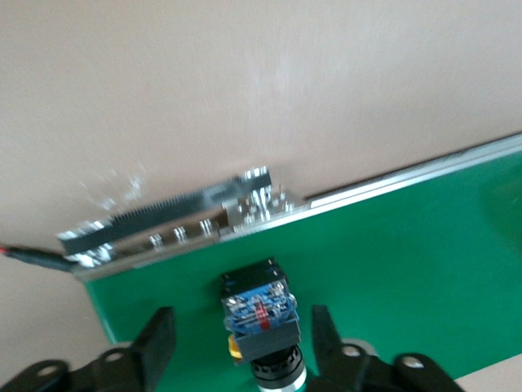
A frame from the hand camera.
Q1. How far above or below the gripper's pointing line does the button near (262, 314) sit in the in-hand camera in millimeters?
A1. Up by 3 mm.

